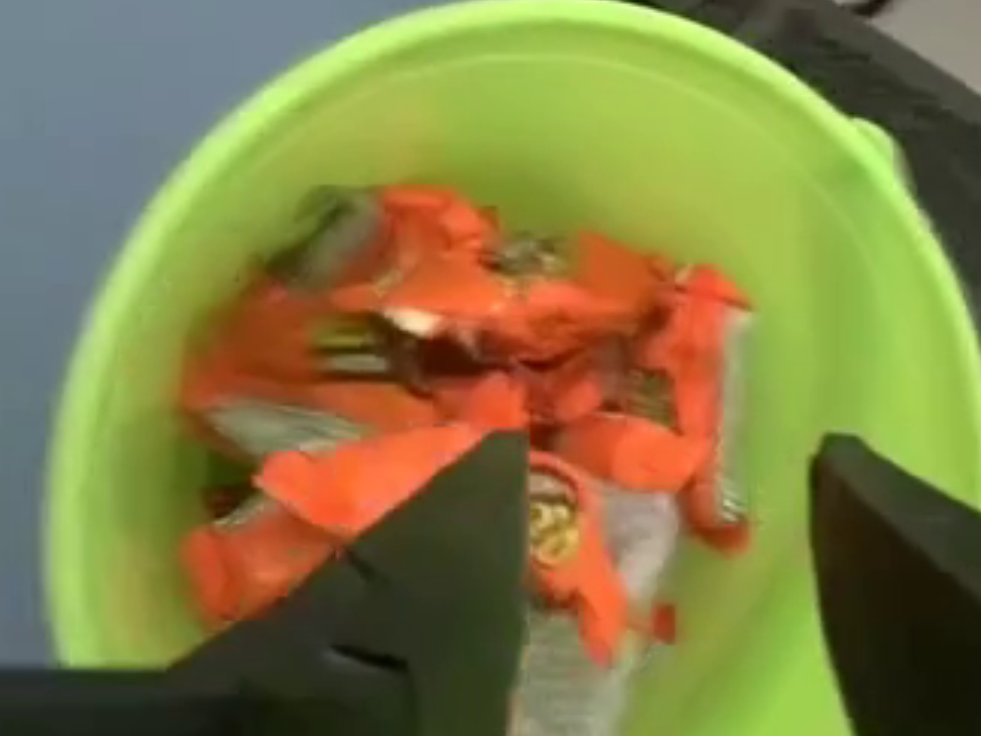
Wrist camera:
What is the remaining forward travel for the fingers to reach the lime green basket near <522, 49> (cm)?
6.4
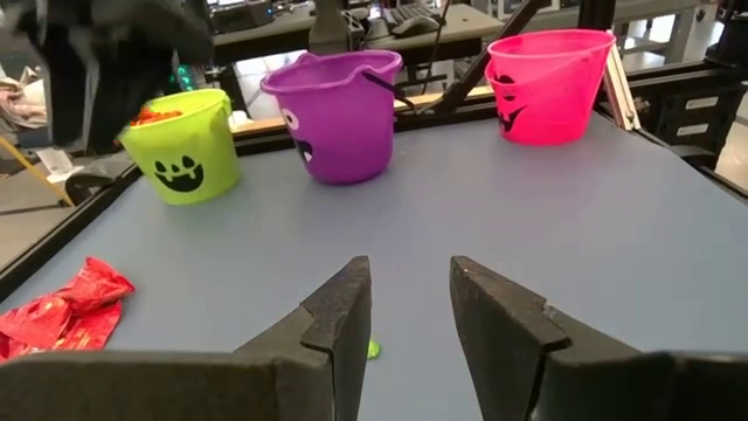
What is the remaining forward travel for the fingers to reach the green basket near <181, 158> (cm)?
35.9
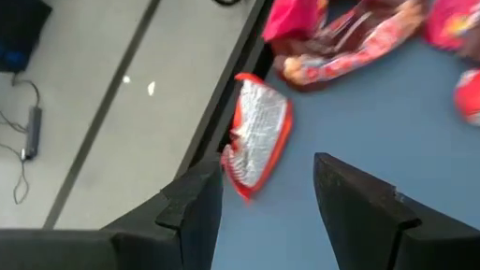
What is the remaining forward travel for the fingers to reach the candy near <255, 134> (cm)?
5.4
